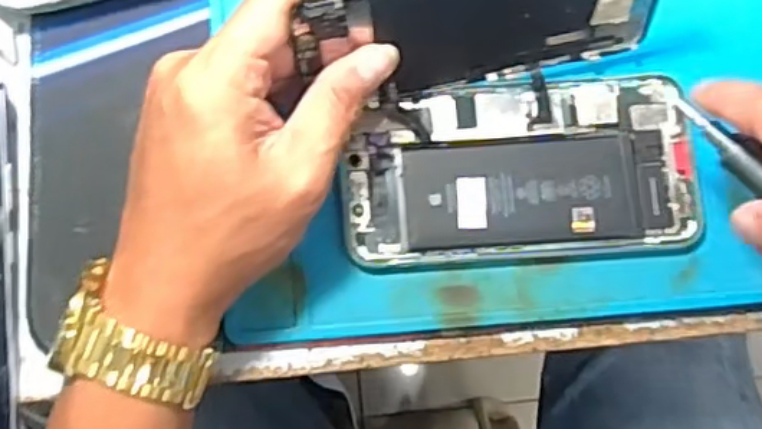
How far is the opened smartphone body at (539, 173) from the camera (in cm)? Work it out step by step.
Edges: (338, 182), (692, 159)
True size ≈ 15.2 cm
Apparent size = sqrt((692 - 338)^2 + (182 - 159)^2) = 355 px
Focal length ≈ 820 px
Depth = focal length * true size / apparent size = 820 * 15.2 / 355 = 35.1 cm
